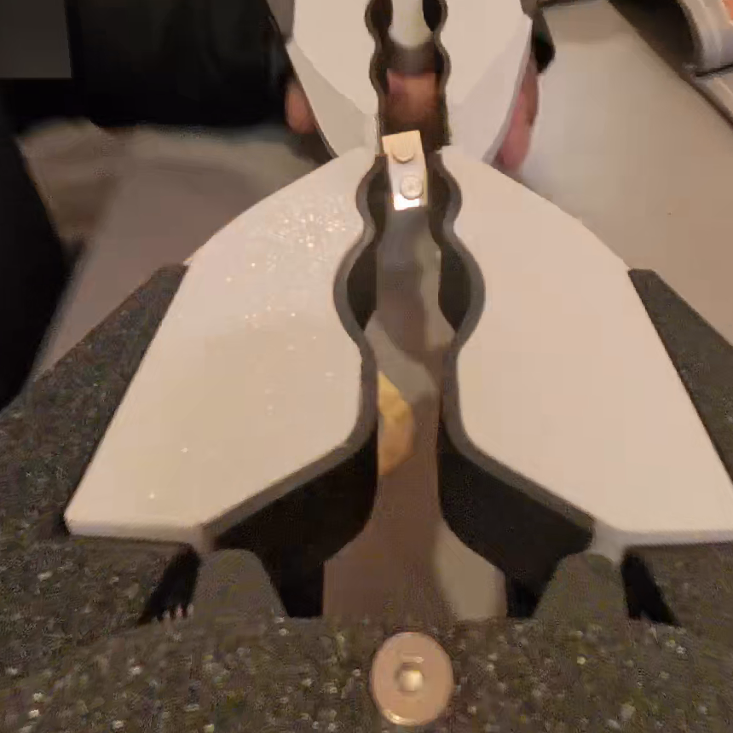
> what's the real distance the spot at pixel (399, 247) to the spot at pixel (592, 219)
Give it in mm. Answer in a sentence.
It comes to 78 mm.
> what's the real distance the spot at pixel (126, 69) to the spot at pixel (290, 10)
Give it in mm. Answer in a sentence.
It comes to 230 mm.
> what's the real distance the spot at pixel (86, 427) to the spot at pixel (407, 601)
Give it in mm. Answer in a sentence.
It comes to 132 mm.
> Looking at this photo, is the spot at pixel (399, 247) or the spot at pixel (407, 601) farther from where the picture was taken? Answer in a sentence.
The spot at pixel (399, 247) is further.
